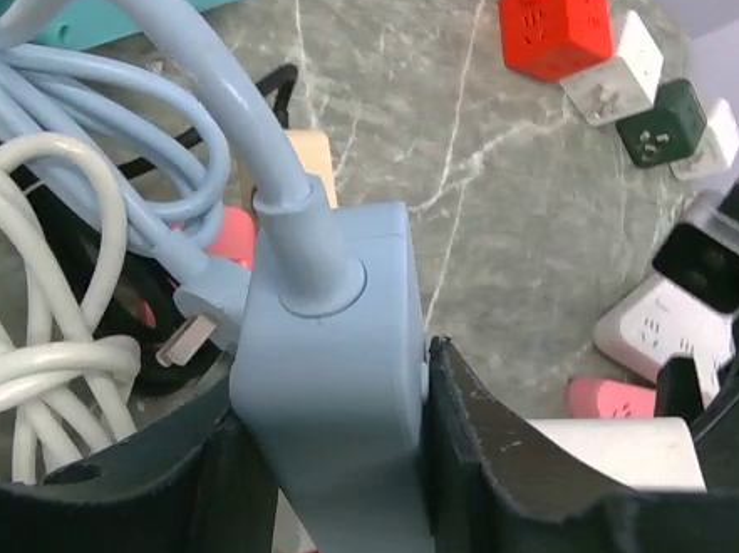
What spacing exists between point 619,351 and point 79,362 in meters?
0.43

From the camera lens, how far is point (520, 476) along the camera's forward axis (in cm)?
7.5

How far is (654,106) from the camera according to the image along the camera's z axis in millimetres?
572

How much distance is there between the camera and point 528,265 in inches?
19.18

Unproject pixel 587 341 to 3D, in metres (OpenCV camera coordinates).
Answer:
(0.177, 0.052, 0.527)

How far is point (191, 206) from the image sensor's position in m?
0.23

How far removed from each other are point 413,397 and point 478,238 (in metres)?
0.36

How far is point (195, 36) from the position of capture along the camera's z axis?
8.6cm

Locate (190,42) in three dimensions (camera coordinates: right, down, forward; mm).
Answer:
(-23, -31, 86)

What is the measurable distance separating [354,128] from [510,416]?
0.32 metres

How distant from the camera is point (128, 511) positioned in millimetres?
55

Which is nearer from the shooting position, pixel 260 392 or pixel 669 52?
pixel 260 392

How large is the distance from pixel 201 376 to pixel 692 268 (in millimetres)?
221

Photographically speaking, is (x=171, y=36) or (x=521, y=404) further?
(x=521, y=404)

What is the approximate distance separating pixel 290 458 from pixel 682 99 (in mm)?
584

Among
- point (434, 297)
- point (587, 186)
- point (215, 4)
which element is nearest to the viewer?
point (215, 4)

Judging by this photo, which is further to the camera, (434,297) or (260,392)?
(434,297)

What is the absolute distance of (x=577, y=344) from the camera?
1.698 ft

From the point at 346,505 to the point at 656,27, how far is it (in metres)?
0.72

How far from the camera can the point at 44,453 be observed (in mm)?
222

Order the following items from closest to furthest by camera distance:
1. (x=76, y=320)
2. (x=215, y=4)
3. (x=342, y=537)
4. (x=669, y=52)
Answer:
1. (x=342, y=537)
2. (x=76, y=320)
3. (x=215, y=4)
4. (x=669, y=52)

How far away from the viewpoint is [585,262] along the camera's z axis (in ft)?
1.77

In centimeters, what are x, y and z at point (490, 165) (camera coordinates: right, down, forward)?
(8.7, -8.1, 47.3)
